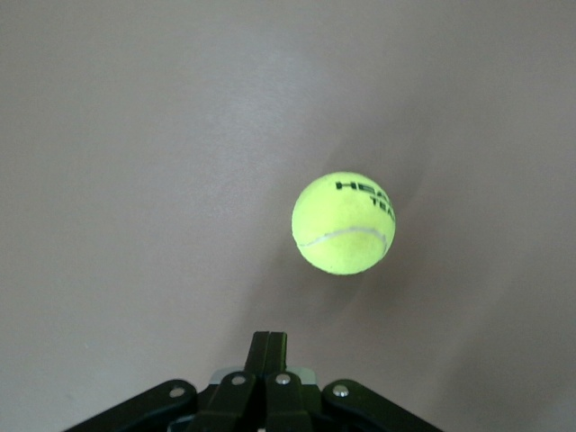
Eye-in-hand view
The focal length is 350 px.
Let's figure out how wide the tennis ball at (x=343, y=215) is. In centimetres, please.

6.5 centimetres

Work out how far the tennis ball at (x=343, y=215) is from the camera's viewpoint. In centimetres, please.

20.9 centimetres

